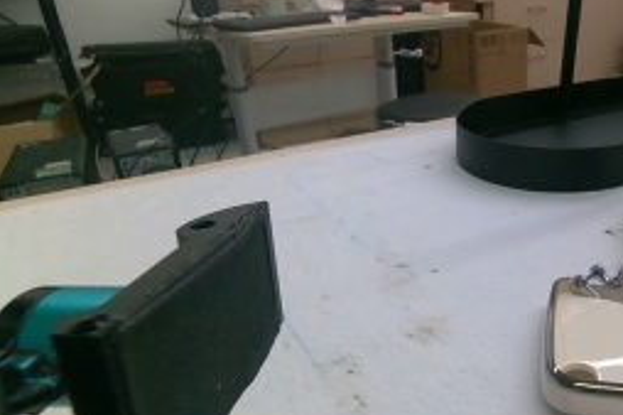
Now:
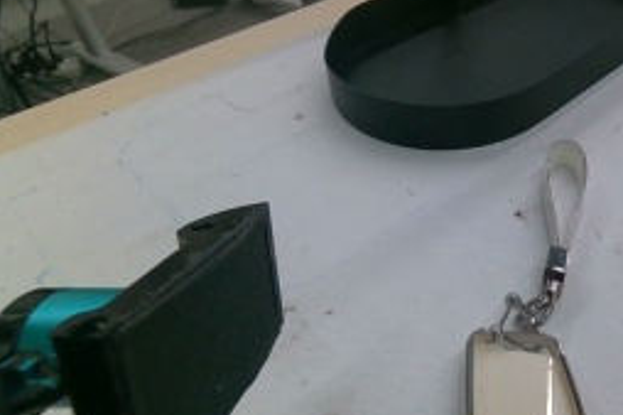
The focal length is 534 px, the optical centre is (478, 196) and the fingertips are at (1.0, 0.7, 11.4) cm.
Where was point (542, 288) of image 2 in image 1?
out of view
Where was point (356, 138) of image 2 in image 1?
[473, 181]
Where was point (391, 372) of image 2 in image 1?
[482, 310]
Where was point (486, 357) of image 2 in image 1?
[569, 299]
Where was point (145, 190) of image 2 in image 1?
[304, 194]
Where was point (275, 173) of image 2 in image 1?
[404, 193]
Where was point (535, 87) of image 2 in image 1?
out of view
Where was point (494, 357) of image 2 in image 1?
[576, 299]
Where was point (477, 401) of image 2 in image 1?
[557, 322]
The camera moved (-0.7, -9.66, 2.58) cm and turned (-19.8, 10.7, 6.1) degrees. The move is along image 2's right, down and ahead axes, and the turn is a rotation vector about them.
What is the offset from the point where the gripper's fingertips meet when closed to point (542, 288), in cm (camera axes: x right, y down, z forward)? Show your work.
In image 1: out of view, so can't triangulate
Depth by eye ≈ 23.3 cm
Right of the camera = (x - centre x) · depth / focal length = (542 - 478) · 23.3 / 534 = 2.8 cm
Down from the camera = (y - centre y) · depth / focal length = (288 - 196) · 23.3 / 534 = 4.0 cm
Offset = (right, down, depth) - fingertips = (2.8, 4.0, 23.3) - (1.0, 0.7, 11.4) = (1.8, 3.3, 11.9) cm
Between the fingers? no
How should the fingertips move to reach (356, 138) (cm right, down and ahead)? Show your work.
In image 1: (473, 181)
Lens distortion: small
Corrected for the turn = (473, 181) rotated by (19.8, -10.7, -6.1) degrees = (355, -10)
Shift in y = -10 - 138 = -148 px
Pixels from centre = -10 - 196 = -206 px
Depth = (focal length · move down - pixels from centre · move ahead) / shift = (534 · (-9.66) - (-206) · 2.58) / (-148) = (-5158.44 - (-531.48)) / (-148) = -4626.96 / (-148) = 31.3 cm
Right of the camera = (x - centre x) · depth / focal length = (356 - 478) · 31.3 / 534 = -7.2 cm
Down from the camera = (y - centre y) · depth / focal length = (138 - 196) · 31.3 / 534 = -3.4 cm
Offset = (right, down, depth) - fingertips = (-7.2, -3.4, 31.3) - (1.0, 0.7, 11.4) = (-8.2, -4.1, 19.9) cm
Between the fingers? no
